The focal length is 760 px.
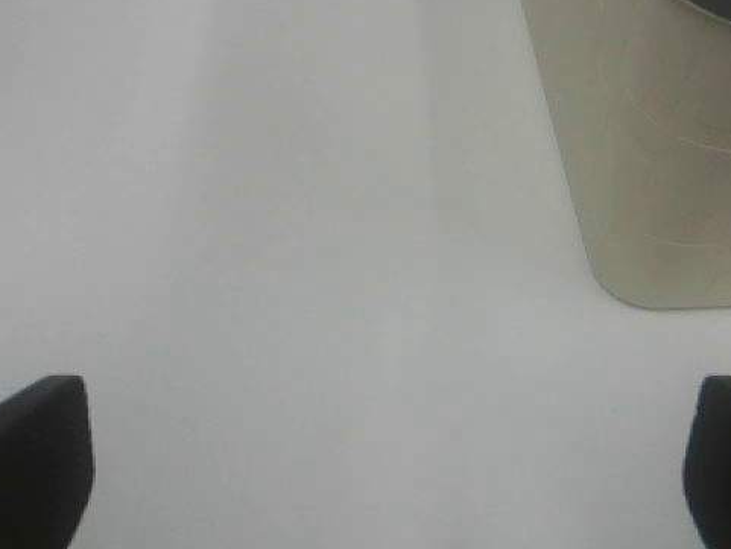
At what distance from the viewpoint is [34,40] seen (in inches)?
22.74

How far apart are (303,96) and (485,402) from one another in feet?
0.85

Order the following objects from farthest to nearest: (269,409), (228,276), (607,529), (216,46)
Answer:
1. (216,46)
2. (228,276)
3. (269,409)
4. (607,529)

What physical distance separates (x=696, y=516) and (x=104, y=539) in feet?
0.99

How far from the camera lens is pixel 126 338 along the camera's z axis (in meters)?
0.42

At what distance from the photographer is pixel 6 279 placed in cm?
44.3

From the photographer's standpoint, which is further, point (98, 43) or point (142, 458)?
point (98, 43)

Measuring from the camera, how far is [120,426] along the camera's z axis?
0.39 meters

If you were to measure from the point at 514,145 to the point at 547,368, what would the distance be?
0.545 feet

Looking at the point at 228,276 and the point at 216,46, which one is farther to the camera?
the point at 216,46

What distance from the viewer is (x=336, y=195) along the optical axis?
47.3cm

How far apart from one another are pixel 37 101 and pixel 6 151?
5.0 cm

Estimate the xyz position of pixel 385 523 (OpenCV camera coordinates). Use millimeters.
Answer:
(9, 112, 352)

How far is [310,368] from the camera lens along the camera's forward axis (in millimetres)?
401

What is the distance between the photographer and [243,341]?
0.41 meters

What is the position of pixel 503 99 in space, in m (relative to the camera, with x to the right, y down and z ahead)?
(0.096, -0.122, 0.521)

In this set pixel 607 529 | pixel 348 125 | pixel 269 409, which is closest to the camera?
pixel 607 529

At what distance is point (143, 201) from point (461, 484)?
0.26m

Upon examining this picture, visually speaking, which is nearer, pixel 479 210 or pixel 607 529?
pixel 607 529

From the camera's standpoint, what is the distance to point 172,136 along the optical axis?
1.671ft

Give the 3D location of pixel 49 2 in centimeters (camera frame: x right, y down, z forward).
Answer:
(-25.1, -21.7, 60.7)

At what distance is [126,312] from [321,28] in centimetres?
27.5

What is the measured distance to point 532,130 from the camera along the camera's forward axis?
50.1 centimetres
